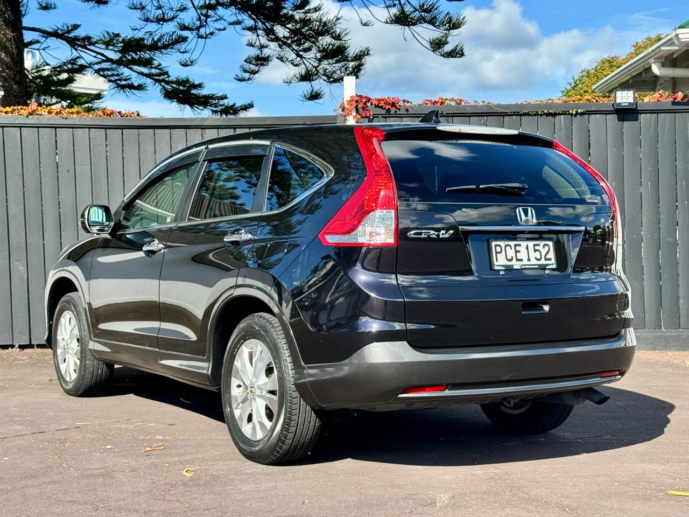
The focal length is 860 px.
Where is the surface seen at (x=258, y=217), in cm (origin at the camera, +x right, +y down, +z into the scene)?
(-46, -21, 455)

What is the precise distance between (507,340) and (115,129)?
6.15 metres

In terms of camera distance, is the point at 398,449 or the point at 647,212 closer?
the point at 398,449

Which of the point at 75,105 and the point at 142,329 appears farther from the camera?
the point at 75,105

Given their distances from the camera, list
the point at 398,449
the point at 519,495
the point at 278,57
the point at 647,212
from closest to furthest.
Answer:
the point at 519,495 < the point at 398,449 < the point at 647,212 < the point at 278,57

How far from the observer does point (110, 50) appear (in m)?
16.4

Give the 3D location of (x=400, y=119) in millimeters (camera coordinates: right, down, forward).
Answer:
(582, -1433, 8914)

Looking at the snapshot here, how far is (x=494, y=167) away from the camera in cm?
433

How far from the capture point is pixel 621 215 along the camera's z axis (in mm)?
8688

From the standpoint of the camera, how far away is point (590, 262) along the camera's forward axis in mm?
4379

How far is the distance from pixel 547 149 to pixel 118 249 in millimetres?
2955

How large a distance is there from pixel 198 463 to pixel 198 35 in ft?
43.0

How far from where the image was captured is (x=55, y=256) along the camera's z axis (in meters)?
8.90

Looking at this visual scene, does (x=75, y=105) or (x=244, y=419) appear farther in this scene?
(x=75, y=105)

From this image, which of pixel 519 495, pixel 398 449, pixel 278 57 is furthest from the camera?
pixel 278 57

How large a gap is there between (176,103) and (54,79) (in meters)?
2.45

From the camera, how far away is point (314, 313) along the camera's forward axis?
3992 millimetres

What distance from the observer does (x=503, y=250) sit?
13.4ft

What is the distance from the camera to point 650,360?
8.21 metres

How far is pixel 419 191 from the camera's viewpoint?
402 cm

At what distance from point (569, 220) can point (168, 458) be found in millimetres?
2460

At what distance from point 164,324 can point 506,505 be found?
95.9 inches

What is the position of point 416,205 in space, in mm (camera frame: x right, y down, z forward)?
(334, -244, 3973)
